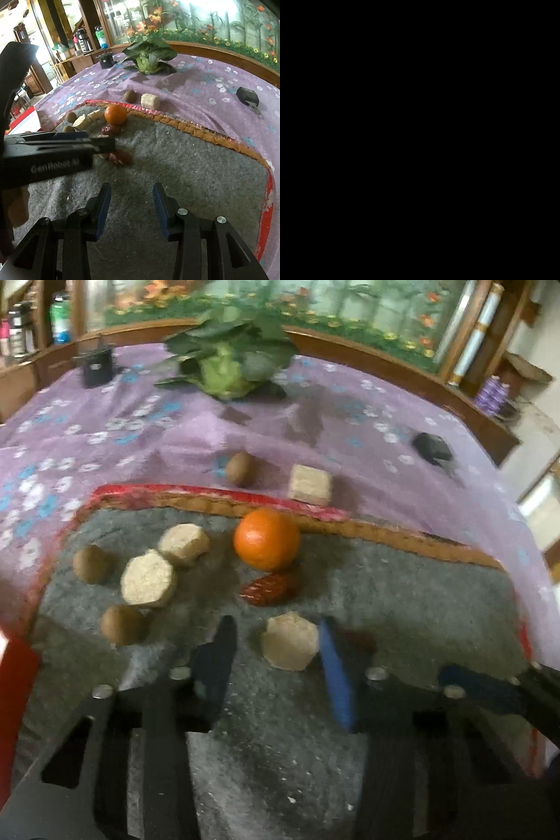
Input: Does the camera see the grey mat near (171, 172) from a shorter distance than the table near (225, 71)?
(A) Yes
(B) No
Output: (A) Yes
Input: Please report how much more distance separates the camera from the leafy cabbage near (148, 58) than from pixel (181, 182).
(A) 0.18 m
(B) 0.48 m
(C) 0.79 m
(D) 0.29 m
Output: (A) 0.18 m
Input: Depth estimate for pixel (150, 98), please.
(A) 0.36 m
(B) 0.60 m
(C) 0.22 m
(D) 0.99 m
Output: (C) 0.22 m
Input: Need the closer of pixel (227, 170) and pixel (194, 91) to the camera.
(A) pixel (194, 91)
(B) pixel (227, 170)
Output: (B) pixel (227, 170)
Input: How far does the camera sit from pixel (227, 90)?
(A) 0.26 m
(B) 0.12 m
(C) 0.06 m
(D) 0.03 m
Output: (A) 0.26 m
